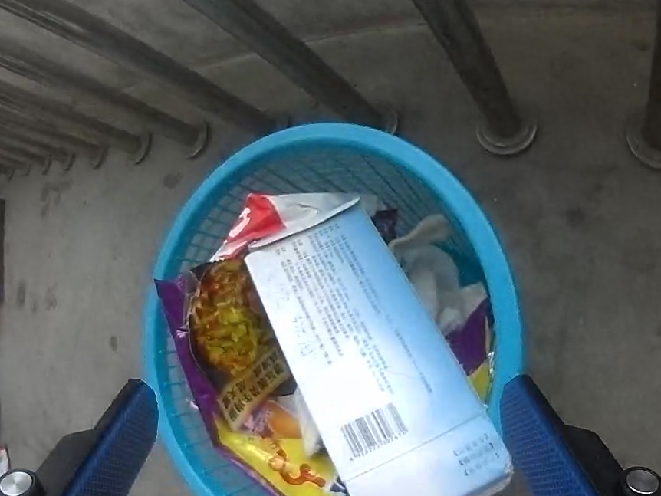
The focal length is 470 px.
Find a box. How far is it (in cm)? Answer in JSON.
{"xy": [414, 444], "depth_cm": 17.5}
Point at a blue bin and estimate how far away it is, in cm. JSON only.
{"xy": [316, 156], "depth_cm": 26.1}
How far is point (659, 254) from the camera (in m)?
0.320
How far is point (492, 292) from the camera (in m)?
0.192
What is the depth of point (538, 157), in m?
0.386
